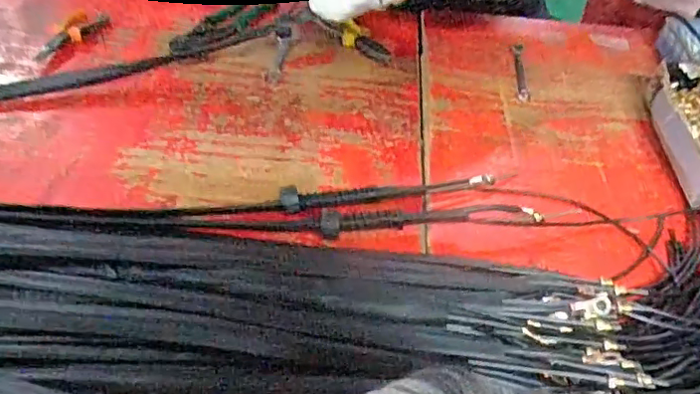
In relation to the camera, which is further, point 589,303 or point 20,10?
point 20,10

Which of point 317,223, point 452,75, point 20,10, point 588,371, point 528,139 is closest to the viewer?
point 588,371

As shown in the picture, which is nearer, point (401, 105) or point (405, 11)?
point (401, 105)

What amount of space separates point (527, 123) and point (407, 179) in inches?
8.75

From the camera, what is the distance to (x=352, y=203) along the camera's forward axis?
0.627 m

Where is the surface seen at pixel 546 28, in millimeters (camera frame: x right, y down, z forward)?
(356, -305, 1006)

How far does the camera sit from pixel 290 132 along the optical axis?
29.06 inches

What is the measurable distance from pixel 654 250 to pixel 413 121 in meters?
0.335

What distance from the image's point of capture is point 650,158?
0.734 metres

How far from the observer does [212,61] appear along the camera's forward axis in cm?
85.8

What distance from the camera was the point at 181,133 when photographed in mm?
730

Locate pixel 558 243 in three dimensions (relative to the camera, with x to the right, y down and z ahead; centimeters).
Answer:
(23.1, 5.1, 61.5)

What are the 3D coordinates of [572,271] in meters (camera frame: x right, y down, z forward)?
(0.235, 0.078, 0.588)

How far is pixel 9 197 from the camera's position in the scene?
629 millimetres

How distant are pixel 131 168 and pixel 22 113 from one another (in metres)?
0.214

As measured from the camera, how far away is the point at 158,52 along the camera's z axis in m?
0.873

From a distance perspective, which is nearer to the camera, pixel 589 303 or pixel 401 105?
pixel 589 303

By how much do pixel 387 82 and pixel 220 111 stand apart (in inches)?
9.79

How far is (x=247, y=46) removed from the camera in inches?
34.74

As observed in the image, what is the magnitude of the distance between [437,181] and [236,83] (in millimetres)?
341

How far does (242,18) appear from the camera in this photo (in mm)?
938

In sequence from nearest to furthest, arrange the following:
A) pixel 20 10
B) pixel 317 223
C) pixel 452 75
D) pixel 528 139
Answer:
pixel 317 223 < pixel 528 139 < pixel 452 75 < pixel 20 10

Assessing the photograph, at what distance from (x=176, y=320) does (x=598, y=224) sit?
469 mm
